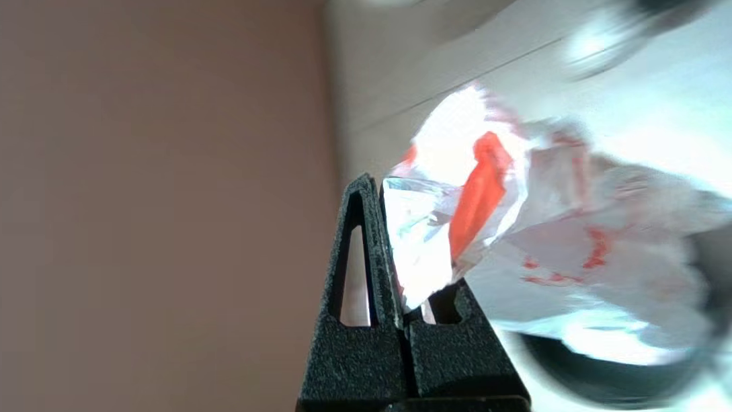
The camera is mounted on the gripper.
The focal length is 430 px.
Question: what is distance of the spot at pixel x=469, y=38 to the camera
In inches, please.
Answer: 41.8 in or so.

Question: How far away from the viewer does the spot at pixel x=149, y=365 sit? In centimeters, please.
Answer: The camera is 77.5 cm from the spot at pixel x=149, y=365.

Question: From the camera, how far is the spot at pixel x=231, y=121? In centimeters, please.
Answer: Maybe 104.7 cm.

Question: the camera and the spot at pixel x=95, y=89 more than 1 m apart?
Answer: no

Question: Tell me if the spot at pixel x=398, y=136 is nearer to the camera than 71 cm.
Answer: no

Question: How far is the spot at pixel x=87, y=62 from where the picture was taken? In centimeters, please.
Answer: It's 81.5 cm away.

